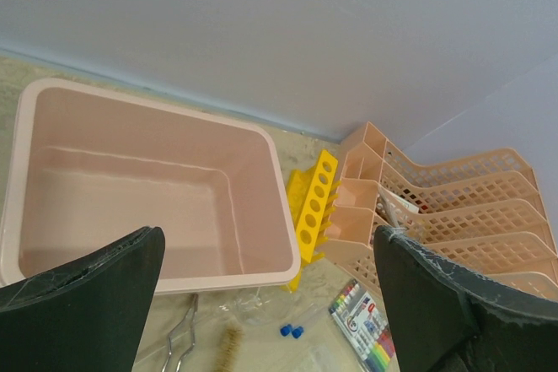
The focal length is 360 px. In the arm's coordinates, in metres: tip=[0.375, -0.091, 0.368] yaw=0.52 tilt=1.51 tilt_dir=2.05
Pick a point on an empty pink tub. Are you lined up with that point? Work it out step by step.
Empty pink tub: pixel (24, 178)
Spot straight below the gripper: (78, 366)
Error right in the picture ≈ -0.107 m
Error up in the picture ≈ 0.106 m
Picture right, in the arm's axes = (cos(yaw), sin(yaw)) = (cos(0.52), sin(0.52)) = (0.868, 0.497)
Picture up, in the arm's axes = (-sin(yaw), cos(yaw)) = (-0.497, 0.868)
Move = error right × picture right + error up × picture up = -0.107 × (0.868, 0.497) + 0.106 × (-0.497, 0.868) = (-0.146, 0.039) m
Target = tip + move = (0.375, -0.091) + (-0.146, 0.039) = (0.229, -0.052) m
Length of the move = √((-0.146)² + 0.039²) = 0.151 m
Lined up (within 0.02 m)? 0.151 ≥ 0.02, so no
